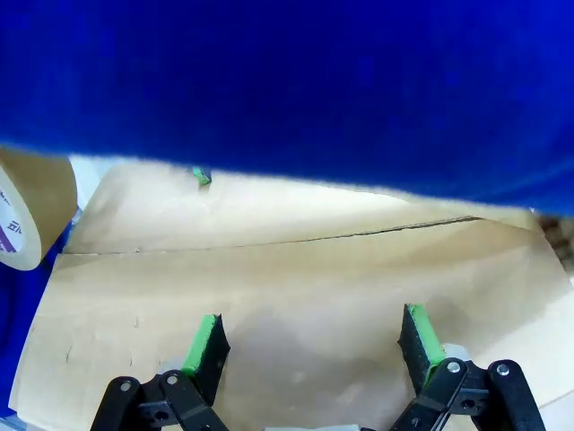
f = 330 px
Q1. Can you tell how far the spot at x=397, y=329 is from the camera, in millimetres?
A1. ~144mm

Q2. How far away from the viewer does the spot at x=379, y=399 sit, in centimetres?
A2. ~12.0cm

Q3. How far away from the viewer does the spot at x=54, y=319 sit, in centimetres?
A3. ~17.0cm

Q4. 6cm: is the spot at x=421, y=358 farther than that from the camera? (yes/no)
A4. Yes

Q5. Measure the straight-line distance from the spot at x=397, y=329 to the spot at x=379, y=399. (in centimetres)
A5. ~3.6cm

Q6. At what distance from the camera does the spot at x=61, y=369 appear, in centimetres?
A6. ~14.0cm

